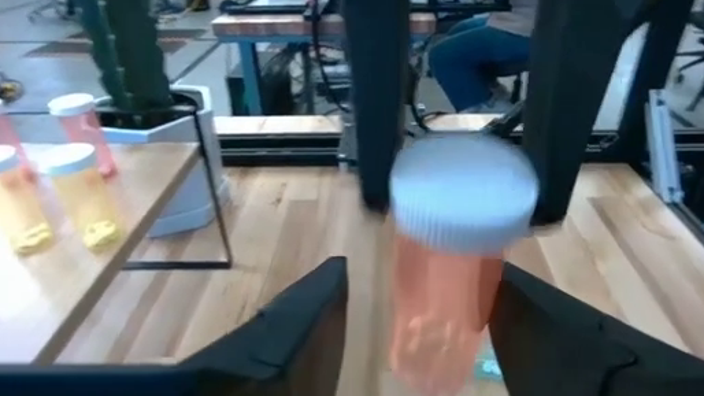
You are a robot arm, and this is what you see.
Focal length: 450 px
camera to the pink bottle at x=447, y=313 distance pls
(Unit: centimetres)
9.1
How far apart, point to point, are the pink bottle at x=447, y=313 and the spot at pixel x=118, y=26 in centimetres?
44.9
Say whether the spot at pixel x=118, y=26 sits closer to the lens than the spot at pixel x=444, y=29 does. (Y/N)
Y.
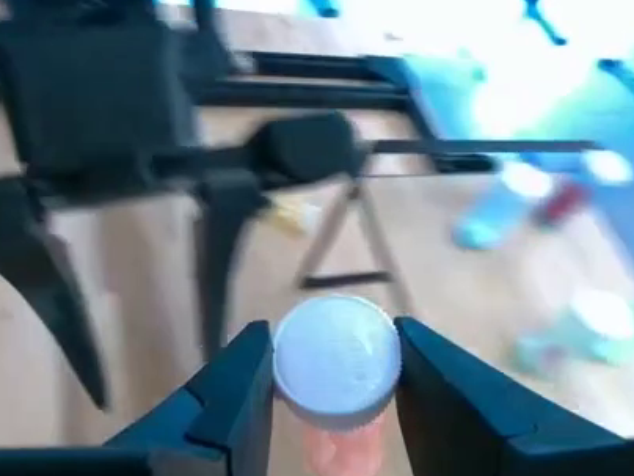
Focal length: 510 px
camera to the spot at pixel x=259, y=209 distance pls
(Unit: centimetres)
22.0
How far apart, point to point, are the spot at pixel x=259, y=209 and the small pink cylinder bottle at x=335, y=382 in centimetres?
13.8
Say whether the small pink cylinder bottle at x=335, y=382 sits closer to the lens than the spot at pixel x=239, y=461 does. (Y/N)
N.
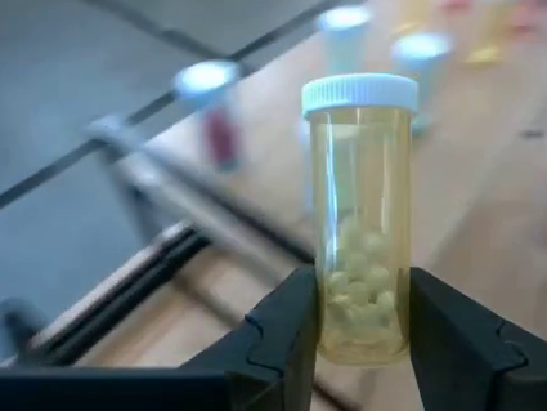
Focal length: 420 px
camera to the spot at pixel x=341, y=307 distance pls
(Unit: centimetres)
9.3
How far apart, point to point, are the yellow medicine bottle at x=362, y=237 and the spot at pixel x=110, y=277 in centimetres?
33.7
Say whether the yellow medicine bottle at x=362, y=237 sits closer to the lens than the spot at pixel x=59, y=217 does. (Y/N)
Y.
